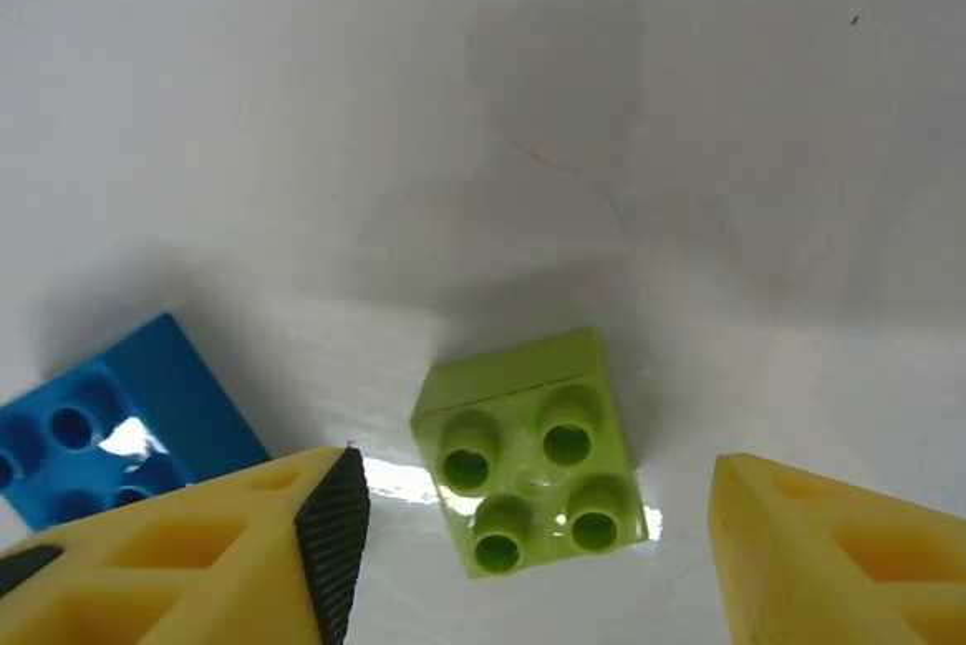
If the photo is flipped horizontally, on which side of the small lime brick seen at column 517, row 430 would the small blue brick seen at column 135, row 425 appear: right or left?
Right.
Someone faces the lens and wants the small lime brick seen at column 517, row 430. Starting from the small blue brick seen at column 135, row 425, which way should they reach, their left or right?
Left.
